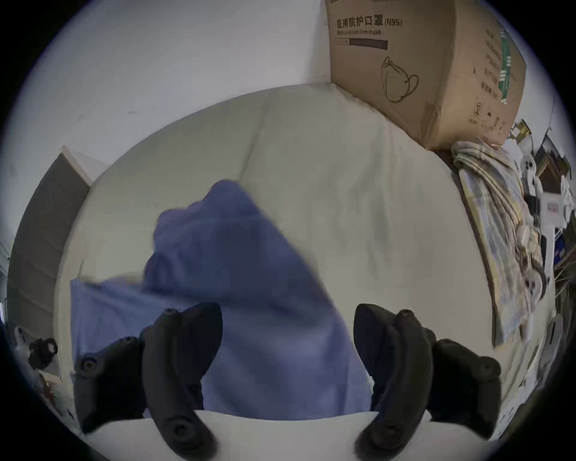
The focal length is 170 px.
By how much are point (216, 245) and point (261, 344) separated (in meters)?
0.13

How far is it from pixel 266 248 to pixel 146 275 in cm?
20.9

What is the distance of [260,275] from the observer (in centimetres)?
16.6

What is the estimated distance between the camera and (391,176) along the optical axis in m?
0.22

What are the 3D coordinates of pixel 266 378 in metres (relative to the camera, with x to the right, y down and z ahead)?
(-0.020, 0.137, 0.119)

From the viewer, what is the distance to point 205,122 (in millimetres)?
437

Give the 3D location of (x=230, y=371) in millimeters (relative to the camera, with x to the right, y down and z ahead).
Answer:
(-56, 137, 123)

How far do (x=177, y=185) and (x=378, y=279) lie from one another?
0.36 meters

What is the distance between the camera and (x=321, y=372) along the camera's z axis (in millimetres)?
117

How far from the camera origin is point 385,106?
33.4 cm

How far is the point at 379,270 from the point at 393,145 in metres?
0.26

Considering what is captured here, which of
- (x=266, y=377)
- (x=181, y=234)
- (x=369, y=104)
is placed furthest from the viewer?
(x=369, y=104)

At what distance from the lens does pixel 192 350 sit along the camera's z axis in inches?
2.50

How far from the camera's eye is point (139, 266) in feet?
0.65

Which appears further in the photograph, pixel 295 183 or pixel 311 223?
pixel 295 183

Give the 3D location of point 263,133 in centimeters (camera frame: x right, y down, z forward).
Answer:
(-5.2, -20.7, 32.3)

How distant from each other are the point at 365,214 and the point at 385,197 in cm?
4.5

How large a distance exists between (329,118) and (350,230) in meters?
0.30

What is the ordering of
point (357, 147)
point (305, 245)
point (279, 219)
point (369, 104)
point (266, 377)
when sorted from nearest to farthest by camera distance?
1. point (266, 377)
2. point (305, 245)
3. point (279, 219)
4. point (357, 147)
5. point (369, 104)

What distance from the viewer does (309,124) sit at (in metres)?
0.32

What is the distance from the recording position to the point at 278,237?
0.624 feet

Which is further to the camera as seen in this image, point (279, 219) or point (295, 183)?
point (295, 183)
